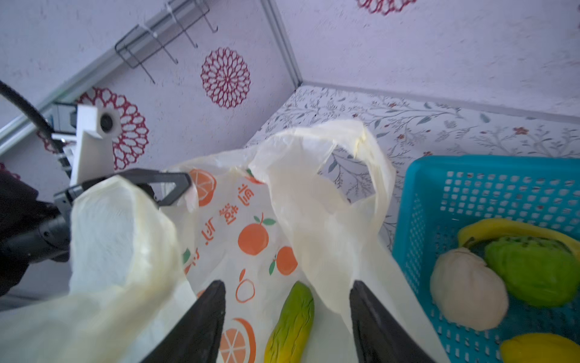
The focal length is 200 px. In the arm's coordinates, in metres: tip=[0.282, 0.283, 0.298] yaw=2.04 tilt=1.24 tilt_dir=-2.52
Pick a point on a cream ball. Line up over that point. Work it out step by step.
Cream ball: at (468, 289)
Going straight down, the gripper lands at: (370, 345)
Error right in the image: about 0.125 m
Error up in the image: about 0.037 m
Image right, in the arm's axes = (cos(yaw), sin(yaw)) = (cos(2.04), sin(2.04)) = (-0.452, 0.892)
Image up, in the arm's axes = (-sin(yaw), cos(yaw)) = (-0.892, -0.452)
Move = error right * image right + error up * image up = 0.125 * (-0.452, 0.892) + 0.037 * (-0.892, -0.452) = (-0.090, 0.095) m
Goal = tip + move = (0.282, 0.283) + (-0.090, 0.095) = (0.192, 0.378) m
Distance to move = sqrt((-0.090)^2 + 0.095^2) = 0.131 m
Lined up before the move (within 0.02 m)? 0.131 >= 0.02, so no
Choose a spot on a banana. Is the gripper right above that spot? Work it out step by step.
Banana: at (501, 226)
Going straight down, the gripper lands at: (370, 345)
Error right in the image: about 0.205 m
Error up in the image: about 0.107 m
Image right, in the arm's axes = (cos(yaw), sin(yaw)) = (cos(2.04), sin(2.04)) = (-0.452, 0.892)
Image up, in the arm's axes = (-sin(yaw), cos(yaw)) = (-0.892, -0.452)
Move = error right * image right + error up * image up = 0.205 * (-0.452, 0.892) + 0.107 * (-0.892, -0.452) = (-0.188, 0.134) m
Goal = tip + move = (0.282, 0.283) + (-0.188, 0.134) = (0.094, 0.417) m
Distance to move = sqrt((-0.188)^2 + 0.134^2) = 0.231 m
Lined up (within 0.02 m)? 0.231 >= 0.02, so no
